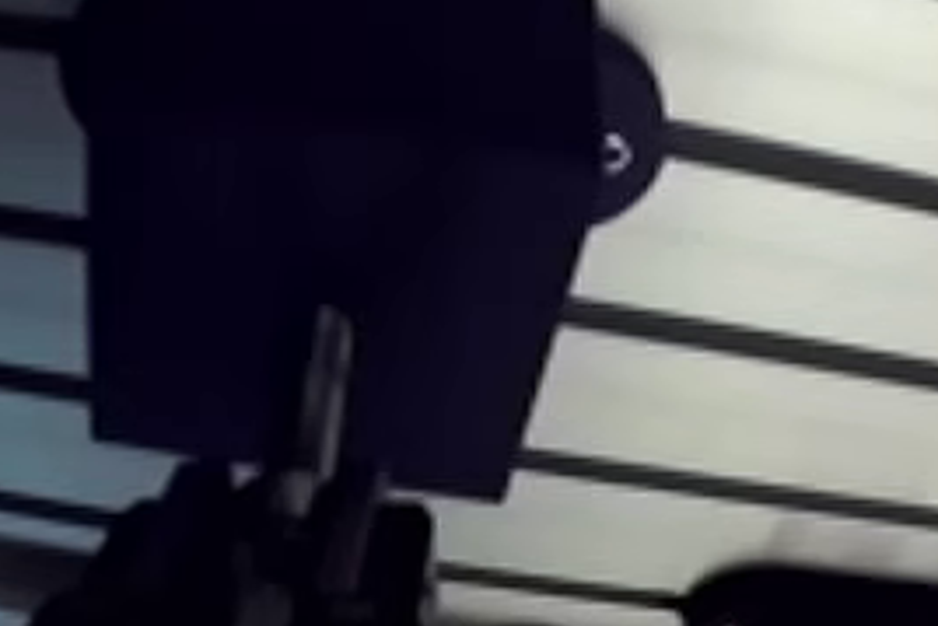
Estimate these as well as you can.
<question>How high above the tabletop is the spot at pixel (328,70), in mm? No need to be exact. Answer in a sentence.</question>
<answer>It's 53 millimetres up.</answer>
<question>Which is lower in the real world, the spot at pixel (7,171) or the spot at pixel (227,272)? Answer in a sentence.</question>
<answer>It's the spot at pixel (7,171).</answer>
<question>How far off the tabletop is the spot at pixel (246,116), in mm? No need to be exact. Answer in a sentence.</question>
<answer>It's 67 millimetres up.</answer>
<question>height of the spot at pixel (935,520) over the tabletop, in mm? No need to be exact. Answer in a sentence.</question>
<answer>Its height is 0 millimetres.</answer>
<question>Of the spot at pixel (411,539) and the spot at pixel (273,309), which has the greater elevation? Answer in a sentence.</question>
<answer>It's the spot at pixel (411,539).</answer>
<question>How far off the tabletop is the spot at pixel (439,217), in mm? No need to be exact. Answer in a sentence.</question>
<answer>It's 69 millimetres up.</answer>
